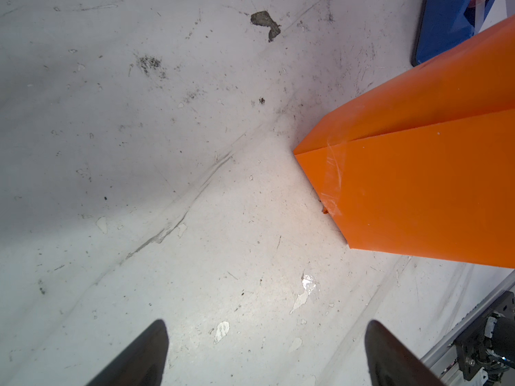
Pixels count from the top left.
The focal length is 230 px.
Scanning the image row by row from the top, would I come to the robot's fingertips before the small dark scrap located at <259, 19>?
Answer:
No.
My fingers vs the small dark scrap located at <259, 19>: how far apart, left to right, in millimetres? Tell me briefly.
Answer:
5 millimetres left.
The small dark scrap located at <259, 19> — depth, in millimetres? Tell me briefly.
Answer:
Looks like 228 millimetres.
